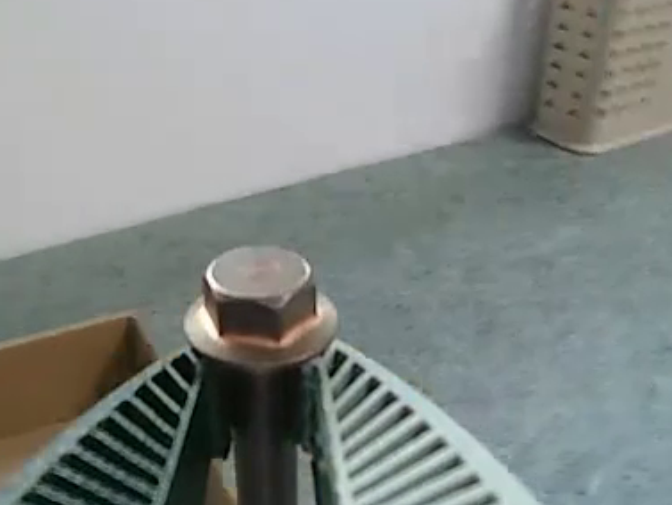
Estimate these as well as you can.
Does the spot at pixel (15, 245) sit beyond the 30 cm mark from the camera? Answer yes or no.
Yes.

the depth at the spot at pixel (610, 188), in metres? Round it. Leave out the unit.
0.63

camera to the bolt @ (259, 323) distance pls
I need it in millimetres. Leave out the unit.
111

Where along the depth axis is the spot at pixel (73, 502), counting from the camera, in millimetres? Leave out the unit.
90

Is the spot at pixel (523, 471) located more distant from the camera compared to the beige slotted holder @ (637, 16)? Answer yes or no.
No.

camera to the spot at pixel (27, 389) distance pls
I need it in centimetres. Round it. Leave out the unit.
36

